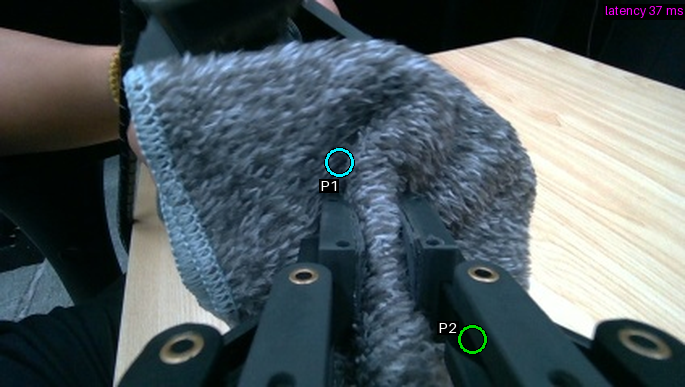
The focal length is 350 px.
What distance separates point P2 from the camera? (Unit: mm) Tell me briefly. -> Estimated at 62 mm.
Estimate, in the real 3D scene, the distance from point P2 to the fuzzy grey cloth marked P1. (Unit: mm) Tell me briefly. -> About 52 mm, straight-line.
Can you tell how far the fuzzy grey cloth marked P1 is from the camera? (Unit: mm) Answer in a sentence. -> It's 92 mm away.
